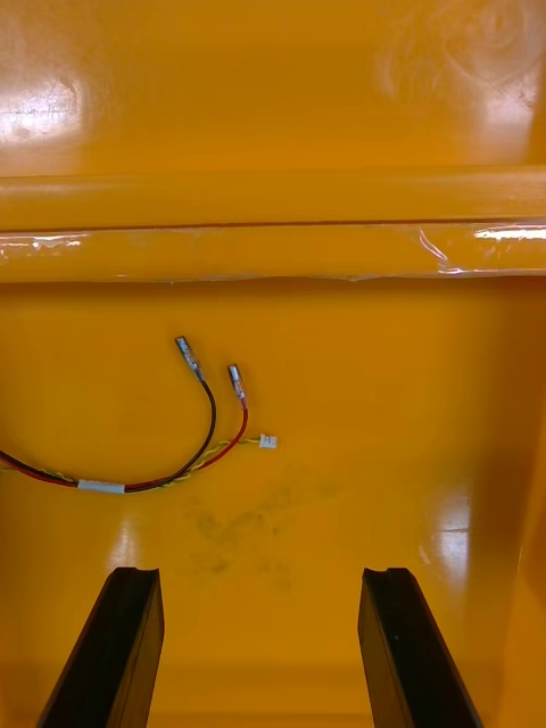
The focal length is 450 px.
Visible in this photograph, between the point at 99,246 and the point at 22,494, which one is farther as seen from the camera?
the point at 22,494

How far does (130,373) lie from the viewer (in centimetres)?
21.5

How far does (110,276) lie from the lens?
0.460ft

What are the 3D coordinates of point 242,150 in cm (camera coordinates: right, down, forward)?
(-0.9, -8.9, 18.8)

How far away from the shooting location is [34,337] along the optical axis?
0.211 m

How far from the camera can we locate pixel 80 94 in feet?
0.600

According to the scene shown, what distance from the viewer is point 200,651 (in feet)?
0.859

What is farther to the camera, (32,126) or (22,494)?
(22,494)

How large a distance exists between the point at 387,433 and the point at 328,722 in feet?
0.640

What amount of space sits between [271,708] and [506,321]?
26.4 centimetres

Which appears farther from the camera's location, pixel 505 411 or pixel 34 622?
pixel 34 622

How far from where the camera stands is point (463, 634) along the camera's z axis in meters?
0.257

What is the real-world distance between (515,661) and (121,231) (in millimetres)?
304

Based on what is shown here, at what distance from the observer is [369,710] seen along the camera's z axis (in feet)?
0.890

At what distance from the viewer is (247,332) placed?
209 mm

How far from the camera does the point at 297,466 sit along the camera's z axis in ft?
0.748

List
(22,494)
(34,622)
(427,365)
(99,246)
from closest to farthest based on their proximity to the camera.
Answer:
(99,246), (427,365), (22,494), (34,622)

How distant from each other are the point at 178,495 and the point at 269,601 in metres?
0.083

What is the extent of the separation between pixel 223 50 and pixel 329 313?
11.6 cm

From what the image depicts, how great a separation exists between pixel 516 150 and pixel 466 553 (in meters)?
0.201

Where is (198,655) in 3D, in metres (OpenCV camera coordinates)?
(-0.038, 0.173, 0.263)

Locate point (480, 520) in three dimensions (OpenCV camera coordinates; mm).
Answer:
(115, 83, 236)

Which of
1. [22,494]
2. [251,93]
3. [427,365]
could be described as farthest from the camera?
[22,494]
